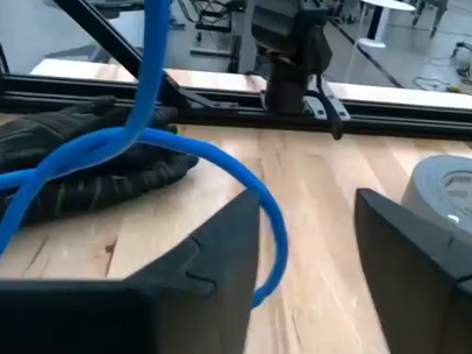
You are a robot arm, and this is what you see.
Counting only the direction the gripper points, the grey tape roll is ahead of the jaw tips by 8.8 inches.
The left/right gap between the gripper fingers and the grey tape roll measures 7.0 inches right.
